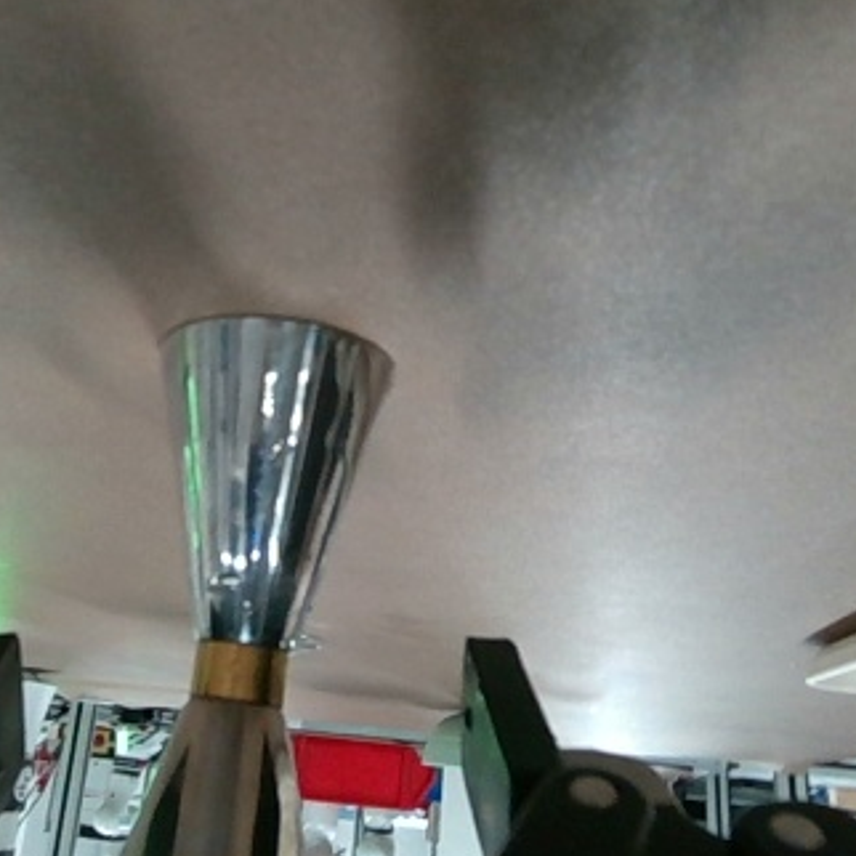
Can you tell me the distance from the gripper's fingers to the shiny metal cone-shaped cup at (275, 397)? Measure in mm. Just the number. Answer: 52
